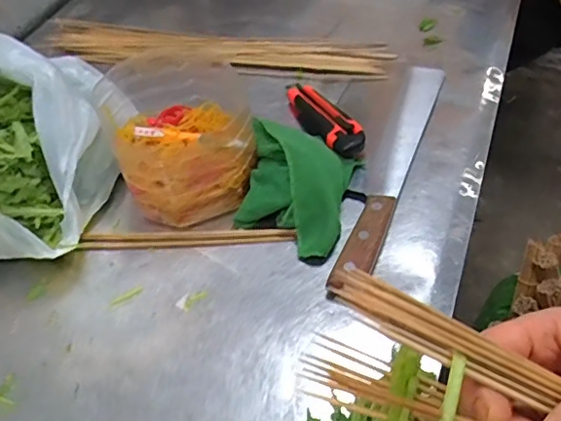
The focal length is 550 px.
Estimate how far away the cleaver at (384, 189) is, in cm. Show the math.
Endpoints: (407, 71), (329, 279)
Actual span: about 23.4 cm
Span in pixels = sqrt((407 - 329)^2 + (279 - 71)^2) = 222 px
Depth = focal length * actual span / span in pixels = 550 * 23.4 / 222 = 58.0 cm
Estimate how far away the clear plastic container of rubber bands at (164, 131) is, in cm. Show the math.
Endpoints: (174, 54), (174, 228)
Actual span: about 17.3 cm
Span in pixels = 228 - 54 = 174 px
Depth = focal length * actual span / span in pixels = 550 * 17.3 / 174 = 54.7 cm
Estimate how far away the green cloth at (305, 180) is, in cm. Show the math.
Endpoints: (334, 152), (300, 260)
Actual span: about 10.9 cm
Span in pixels = sqrt((334 - 300)^2 + (260 - 152)^2) = 113 px
Depth = focal length * actual span / span in pixels = 550 * 10.9 / 113 = 53.1 cm
